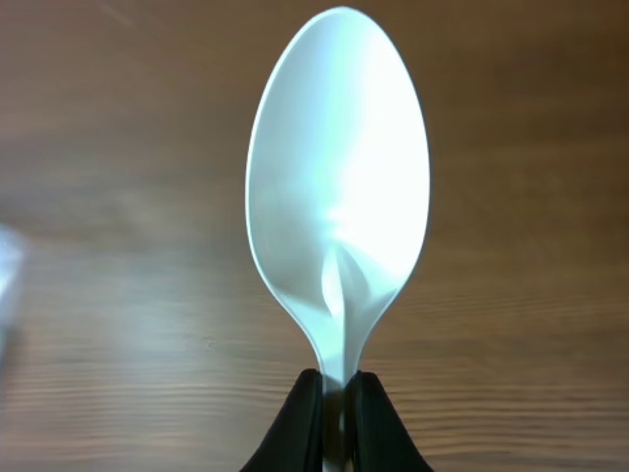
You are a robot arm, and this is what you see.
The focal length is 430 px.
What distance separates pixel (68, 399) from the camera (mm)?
241
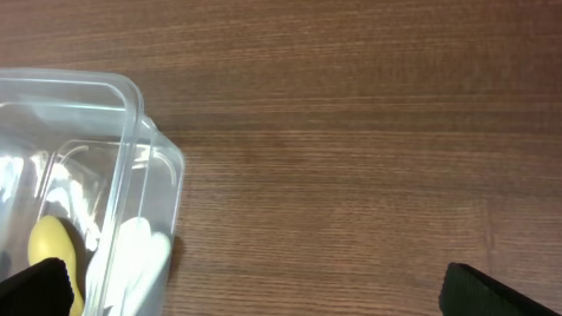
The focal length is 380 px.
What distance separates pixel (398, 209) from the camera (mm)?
252
